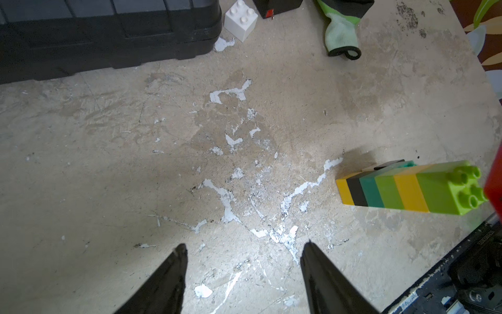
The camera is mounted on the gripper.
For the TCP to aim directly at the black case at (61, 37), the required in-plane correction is fourteen centimetres to the left and ten centimetres up.
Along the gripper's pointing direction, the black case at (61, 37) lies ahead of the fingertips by ten centimetres.
